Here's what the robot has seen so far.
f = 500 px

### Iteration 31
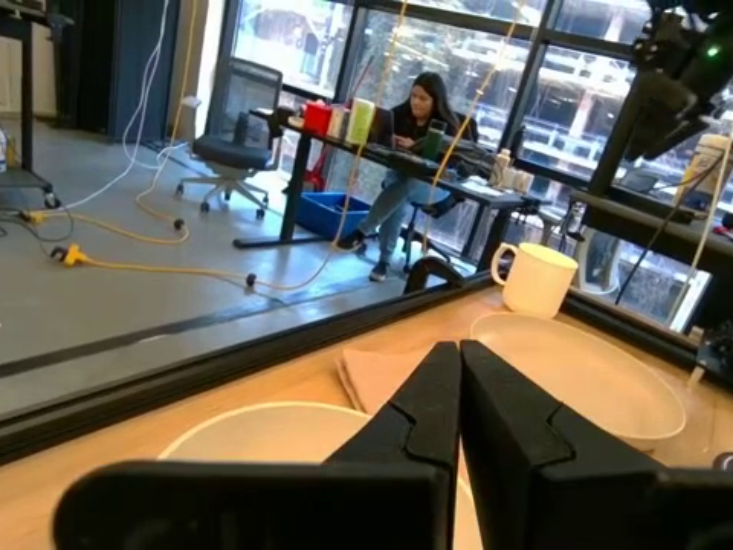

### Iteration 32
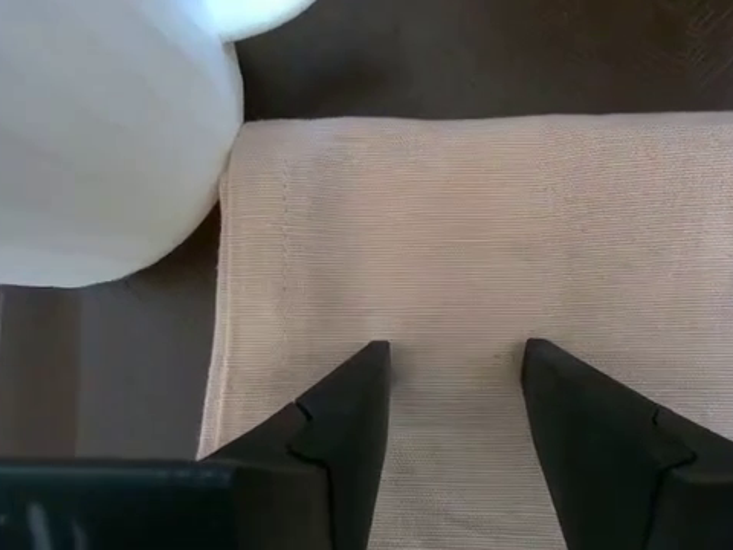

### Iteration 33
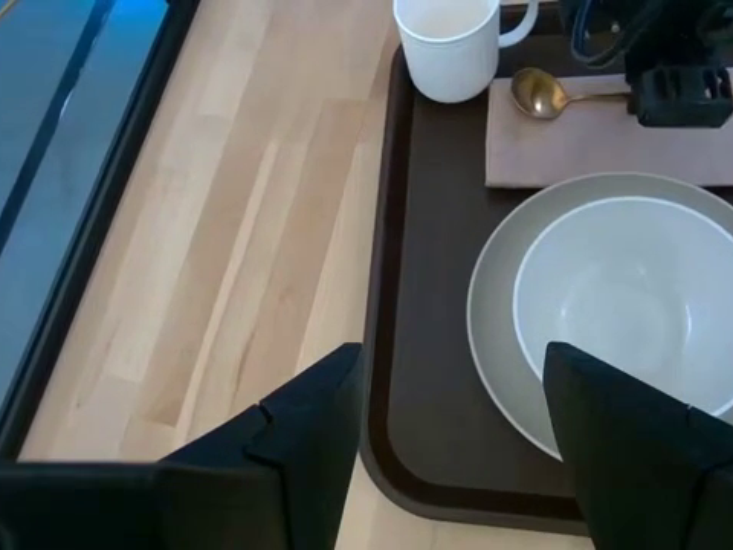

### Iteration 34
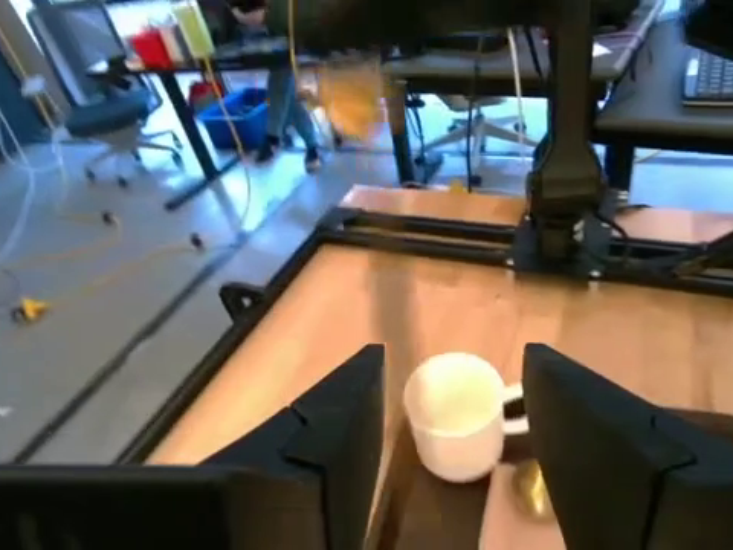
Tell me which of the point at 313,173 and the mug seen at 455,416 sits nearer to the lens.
The mug seen at 455,416 is closest.

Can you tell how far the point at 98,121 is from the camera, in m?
Approximately 3.12 m.

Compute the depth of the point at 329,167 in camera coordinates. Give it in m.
Estimated at 2.96 m.

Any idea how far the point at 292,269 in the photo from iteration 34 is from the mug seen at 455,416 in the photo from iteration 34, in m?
That's roughly 0.38 m.

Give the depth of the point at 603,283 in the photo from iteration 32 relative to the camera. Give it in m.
Maybe 0.10 m.

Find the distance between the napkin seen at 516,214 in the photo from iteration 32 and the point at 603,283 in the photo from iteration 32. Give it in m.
Approximately 0.02 m.

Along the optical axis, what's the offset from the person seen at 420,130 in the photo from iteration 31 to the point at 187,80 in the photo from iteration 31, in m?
About 1.64 m further away.

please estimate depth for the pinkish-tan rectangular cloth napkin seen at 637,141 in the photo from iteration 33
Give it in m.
It's roughly 0.41 m from the lens.

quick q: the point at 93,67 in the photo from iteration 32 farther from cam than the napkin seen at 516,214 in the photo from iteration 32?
no

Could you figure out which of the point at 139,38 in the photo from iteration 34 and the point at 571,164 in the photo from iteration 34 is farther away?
The more distant is the point at 139,38 in the photo from iteration 34.

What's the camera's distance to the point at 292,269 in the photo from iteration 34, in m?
Somewhere near 0.74 m.

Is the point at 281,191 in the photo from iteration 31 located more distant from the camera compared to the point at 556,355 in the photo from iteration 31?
yes

